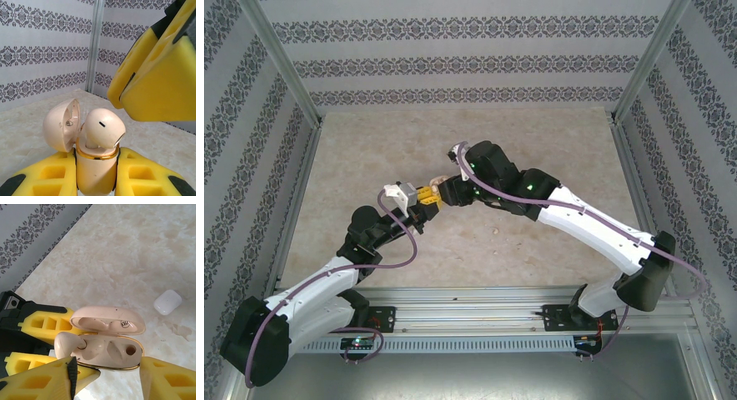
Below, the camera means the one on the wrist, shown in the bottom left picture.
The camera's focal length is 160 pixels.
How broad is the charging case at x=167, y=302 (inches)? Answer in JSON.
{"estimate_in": 2.3}
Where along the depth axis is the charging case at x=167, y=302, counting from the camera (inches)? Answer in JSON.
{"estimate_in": 14.2}
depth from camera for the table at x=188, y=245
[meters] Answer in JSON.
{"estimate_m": 0.420}
